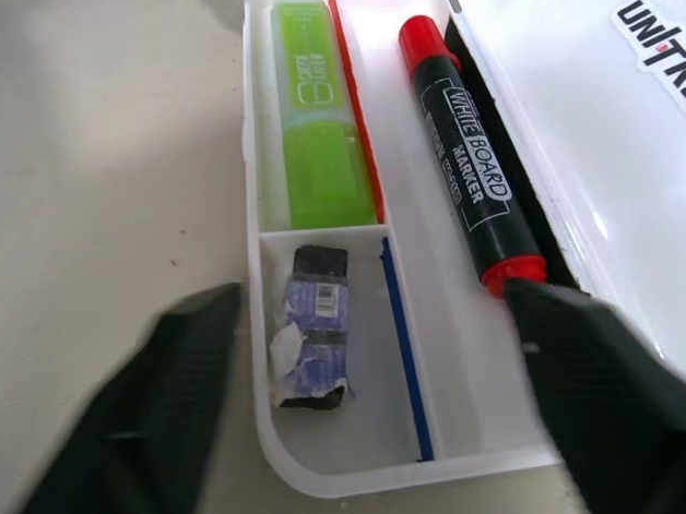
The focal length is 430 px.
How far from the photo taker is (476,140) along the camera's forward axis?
143 millimetres

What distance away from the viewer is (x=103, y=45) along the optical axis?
0.19 metres

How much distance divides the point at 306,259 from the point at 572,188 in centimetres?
9.7

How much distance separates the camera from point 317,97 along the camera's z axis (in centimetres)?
15.1

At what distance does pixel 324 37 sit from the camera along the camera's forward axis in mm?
170

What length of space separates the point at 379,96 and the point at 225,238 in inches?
3.40

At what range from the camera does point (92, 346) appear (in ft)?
0.40

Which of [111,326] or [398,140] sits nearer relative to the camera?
[111,326]

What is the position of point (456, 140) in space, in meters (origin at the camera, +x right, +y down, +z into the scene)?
(0.038, -0.039, 0.144)

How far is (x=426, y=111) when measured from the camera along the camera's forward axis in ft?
0.52

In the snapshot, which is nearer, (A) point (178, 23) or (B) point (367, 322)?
(B) point (367, 322)

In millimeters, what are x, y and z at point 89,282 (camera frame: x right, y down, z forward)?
(-79, 8, 132)

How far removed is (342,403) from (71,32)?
0.651ft

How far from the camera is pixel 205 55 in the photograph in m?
0.19

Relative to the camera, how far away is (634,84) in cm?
13.9

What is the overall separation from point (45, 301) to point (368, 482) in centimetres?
10.8

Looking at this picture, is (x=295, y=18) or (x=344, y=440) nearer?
(x=344, y=440)

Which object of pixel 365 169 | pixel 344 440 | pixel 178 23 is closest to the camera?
pixel 344 440

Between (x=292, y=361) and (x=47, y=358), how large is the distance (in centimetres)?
7.2

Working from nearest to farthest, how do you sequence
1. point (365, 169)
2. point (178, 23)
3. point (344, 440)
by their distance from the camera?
1. point (344, 440)
2. point (365, 169)
3. point (178, 23)

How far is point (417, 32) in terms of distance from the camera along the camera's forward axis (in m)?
0.17

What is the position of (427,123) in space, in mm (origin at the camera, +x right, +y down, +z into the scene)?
(31, -49, 157)

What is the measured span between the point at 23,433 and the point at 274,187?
10.0cm
